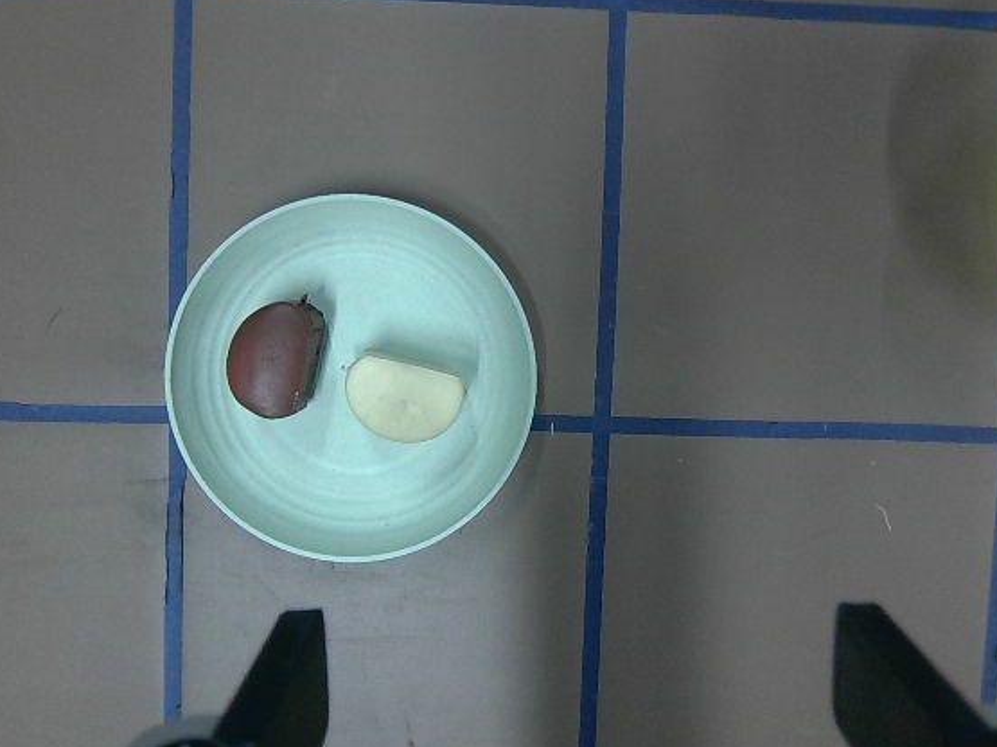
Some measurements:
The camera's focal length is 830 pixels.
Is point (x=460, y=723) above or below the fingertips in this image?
below
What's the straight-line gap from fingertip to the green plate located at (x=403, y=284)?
approx 32.6 centimetres
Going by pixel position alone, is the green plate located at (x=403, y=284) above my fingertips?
yes
